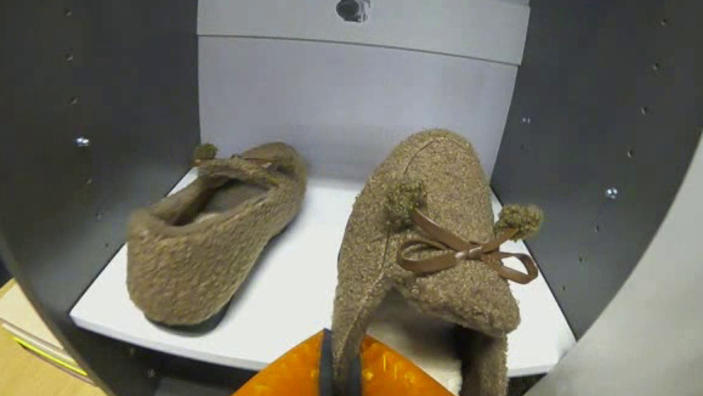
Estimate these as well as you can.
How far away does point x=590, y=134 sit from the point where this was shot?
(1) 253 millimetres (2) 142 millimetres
1
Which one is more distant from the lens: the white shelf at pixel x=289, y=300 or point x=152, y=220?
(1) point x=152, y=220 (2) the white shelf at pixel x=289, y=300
2
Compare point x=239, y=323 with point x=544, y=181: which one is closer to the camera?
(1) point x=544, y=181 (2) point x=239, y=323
2
